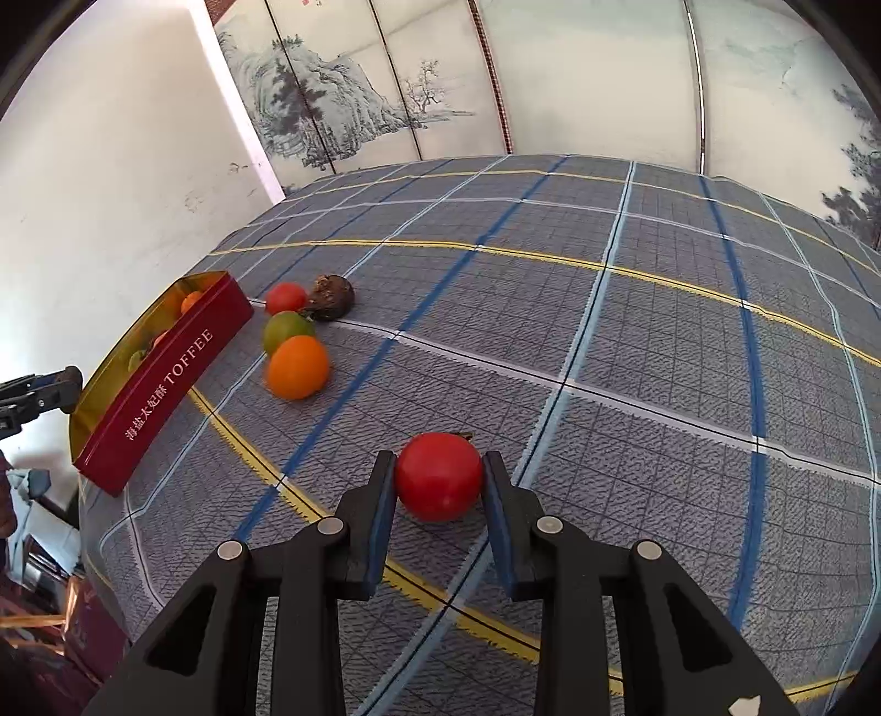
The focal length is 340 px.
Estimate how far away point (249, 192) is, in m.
1.505
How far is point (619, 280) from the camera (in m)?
0.194
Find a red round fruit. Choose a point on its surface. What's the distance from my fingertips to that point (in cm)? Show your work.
Where the fingertips would meet: pixel (441, 467), depth ≈ 12.9 cm
Red round fruit: pixel (439, 471), depth ≈ 9.9 cm
Ahead = object depth - fingertip depth = 9.9 - 12.9 = -3.0 cm
Right of the fingertips ≈ -0.1 cm
Down from the fingertips ≈ -0.7 cm
Straight-line distance = √(ahead² + right² + down²) = √((-3.0)² + (-0.1)² + (-0.7)²) = 3.1 cm
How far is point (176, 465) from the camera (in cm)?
18.1
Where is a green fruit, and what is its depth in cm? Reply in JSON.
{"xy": [286, 324], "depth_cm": 19.7}
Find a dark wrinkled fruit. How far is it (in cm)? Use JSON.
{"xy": [331, 299], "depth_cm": 22.8}
